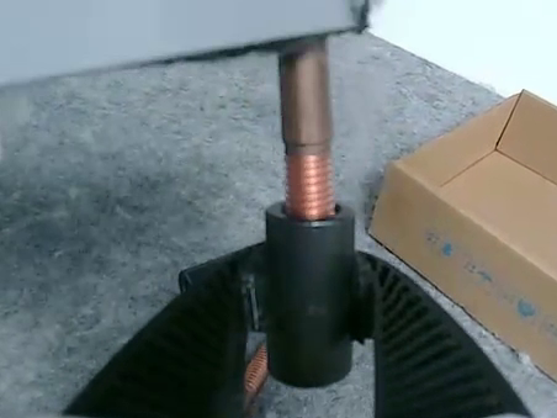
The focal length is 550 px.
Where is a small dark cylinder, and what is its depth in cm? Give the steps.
Position in the image: (309, 254)
Edge pixels: (310, 221), (310, 386)
Size in the image = 386 - 221 = 165 px
Actual size: about 3.4 cm
Distance = focal length * actual size / size in the image = 550 * 3.4 / 165 = 11.3 cm
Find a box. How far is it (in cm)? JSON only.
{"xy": [524, 205], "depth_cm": 35.5}
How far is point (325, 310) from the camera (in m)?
0.112
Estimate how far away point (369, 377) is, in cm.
23.6
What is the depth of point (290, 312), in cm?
11.1
